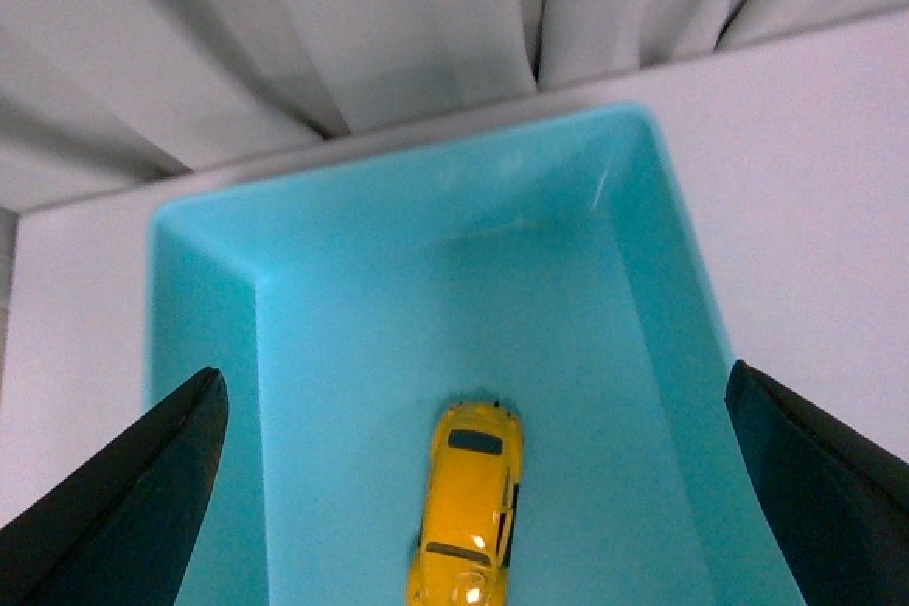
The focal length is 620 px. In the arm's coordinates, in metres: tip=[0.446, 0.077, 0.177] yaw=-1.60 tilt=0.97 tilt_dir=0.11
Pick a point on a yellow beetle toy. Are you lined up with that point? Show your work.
Yellow beetle toy: pixel (473, 501)
Spot straight below the gripper: (512, 474)
Offset right in the picture ~ -0.019 m
Offset up in the picture ~ -0.013 m
Picture right, in the arm's axes = (cos(yaw), sin(yaw)) = (cos(-1.60), sin(-1.60)) = (-0.029, -1.000)
Picture up, in the arm's axes = (-sin(yaw), cos(yaw)) = (1.000, -0.029)
Move = offset right * picture right + offset up * picture up = -0.019 * (-0.029, -1.000) + (-0.013) * (1.000, -0.029) = (-0.012, 0.019) m
New position = tip + move = (0.446, 0.077) + (-0.012, 0.019) = (0.434, 0.096) m
Distance to move = sqrt((-0.012)**2 + 0.019**2) = 0.022 m
Lined up (within 0.02 m)? 0.022 >= 0.02, so no
